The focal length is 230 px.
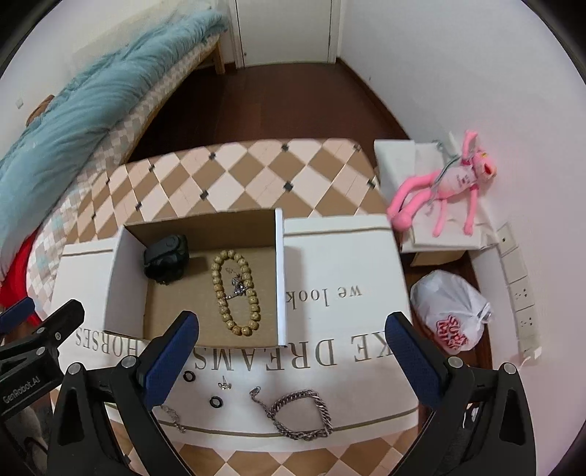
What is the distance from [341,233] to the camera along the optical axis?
26.9cm

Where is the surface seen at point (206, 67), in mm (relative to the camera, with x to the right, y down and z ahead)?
(-782, -1687, 1475)

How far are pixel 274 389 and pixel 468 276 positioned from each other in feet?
2.584

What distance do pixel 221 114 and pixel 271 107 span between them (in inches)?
12.17

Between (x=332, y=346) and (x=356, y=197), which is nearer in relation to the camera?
(x=332, y=346)

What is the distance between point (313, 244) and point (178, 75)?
1.026 m

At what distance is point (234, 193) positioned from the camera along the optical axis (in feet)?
0.979

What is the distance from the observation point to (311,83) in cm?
132.2

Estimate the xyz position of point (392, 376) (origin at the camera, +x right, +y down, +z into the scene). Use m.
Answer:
(0.108, 0.135, 0.195)

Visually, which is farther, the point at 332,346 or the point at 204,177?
the point at 204,177

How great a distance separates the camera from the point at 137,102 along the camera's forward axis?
18.48 inches

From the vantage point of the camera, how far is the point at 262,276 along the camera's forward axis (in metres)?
0.245

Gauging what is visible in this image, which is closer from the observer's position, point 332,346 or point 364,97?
point 332,346

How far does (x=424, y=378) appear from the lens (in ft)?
0.213

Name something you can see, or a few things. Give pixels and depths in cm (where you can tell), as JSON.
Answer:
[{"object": "heavy silver chain", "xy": [300, 413]}, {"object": "white plastic bag", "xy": [450, 311], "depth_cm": 49.5}, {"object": "open cardboard box", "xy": [279, 271], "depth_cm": 17.5}, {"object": "black wristband", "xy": [167, 258], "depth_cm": 20.8}, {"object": "pink plush toy", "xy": [446, 186], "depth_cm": 56.0}, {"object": "thin silver chain", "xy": [171, 413]}]

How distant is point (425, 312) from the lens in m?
0.558

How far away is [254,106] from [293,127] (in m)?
0.357

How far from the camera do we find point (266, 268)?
9.82 inches
